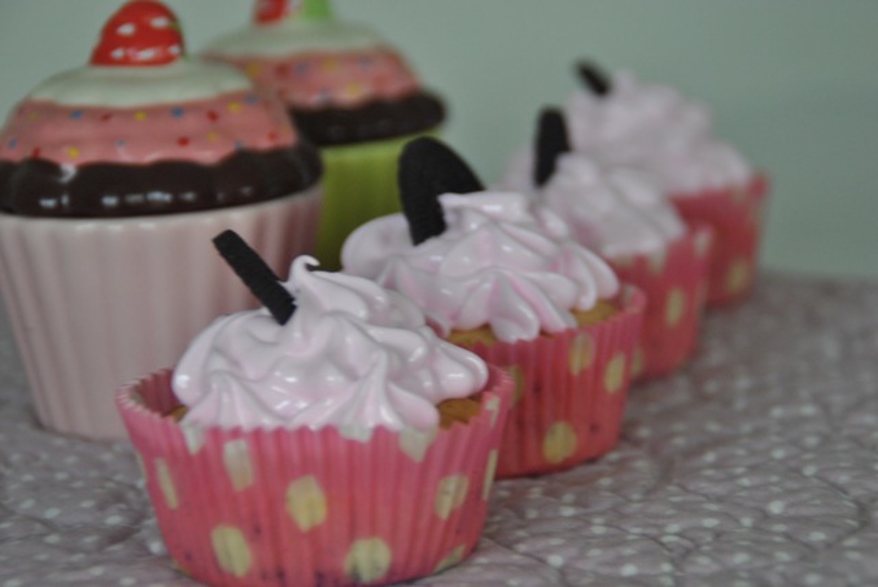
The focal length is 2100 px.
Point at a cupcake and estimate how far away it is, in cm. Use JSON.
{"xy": [509, 303], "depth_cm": 42.9}
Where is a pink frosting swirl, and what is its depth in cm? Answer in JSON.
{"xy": [324, 364], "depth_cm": 37.7}
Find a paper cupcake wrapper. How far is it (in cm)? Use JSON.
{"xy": [567, 391], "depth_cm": 43.8}
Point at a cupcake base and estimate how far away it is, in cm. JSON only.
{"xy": [314, 494], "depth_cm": 37.4}
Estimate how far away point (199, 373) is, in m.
0.386
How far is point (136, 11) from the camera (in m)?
0.454
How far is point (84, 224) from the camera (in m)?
0.436
